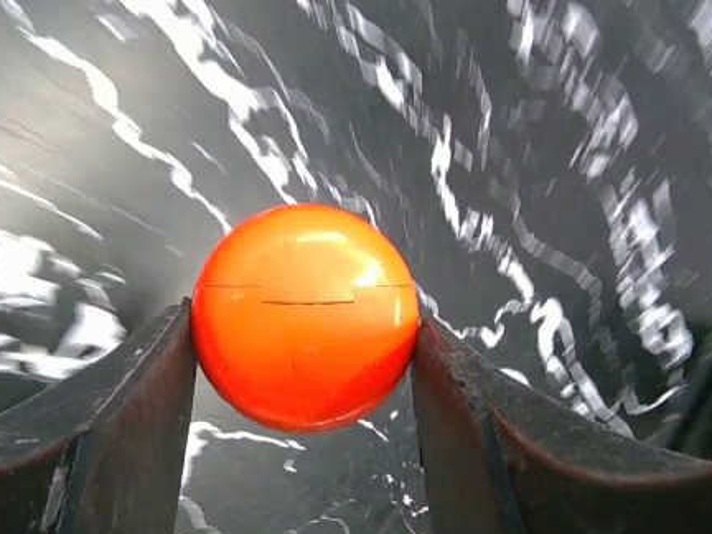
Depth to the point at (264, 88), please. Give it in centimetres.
23.7 cm
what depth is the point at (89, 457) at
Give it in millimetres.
68 mm
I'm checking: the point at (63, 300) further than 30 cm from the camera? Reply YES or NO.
NO
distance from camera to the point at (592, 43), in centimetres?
33.6 cm
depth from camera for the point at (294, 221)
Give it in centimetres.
13.4 cm
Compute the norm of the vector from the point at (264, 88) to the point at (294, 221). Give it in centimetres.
11.9 cm
